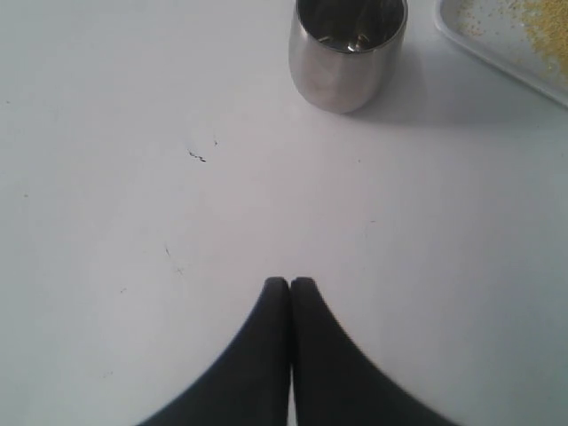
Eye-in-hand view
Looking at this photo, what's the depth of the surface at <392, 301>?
Approx. 10.9 in.
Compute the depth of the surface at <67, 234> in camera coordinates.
Approx. 11.5 in.
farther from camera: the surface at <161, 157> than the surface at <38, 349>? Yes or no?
Yes.
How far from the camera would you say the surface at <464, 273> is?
Approx. 11.2 in.
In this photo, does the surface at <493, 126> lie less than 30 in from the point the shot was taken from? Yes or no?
Yes.
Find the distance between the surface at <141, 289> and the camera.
Approx. 10.9 in.
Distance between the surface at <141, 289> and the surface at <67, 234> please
Approx. 2.5 in.
